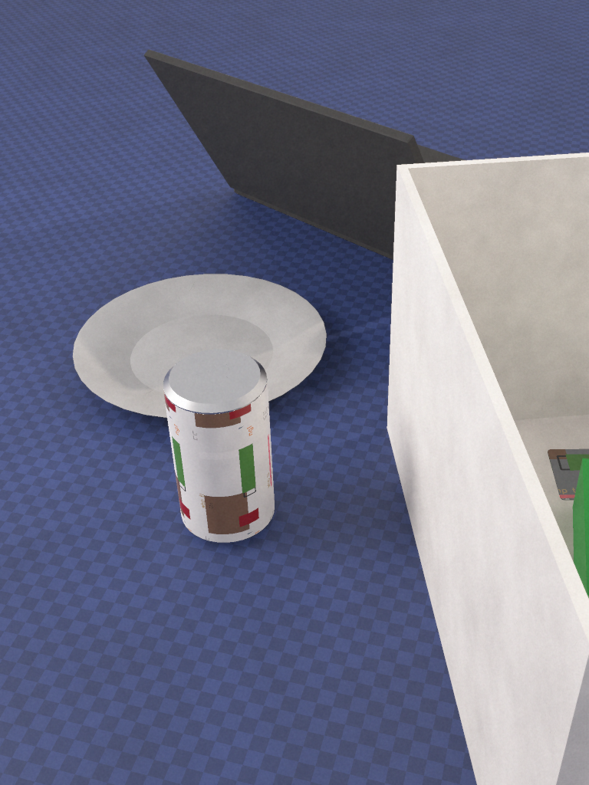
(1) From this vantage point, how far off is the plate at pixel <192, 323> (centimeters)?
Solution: approx. 87.3 cm
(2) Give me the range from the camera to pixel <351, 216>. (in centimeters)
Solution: approx. 93.6 cm
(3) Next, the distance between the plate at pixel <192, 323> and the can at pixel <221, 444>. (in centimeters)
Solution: approx. 29.1 cm
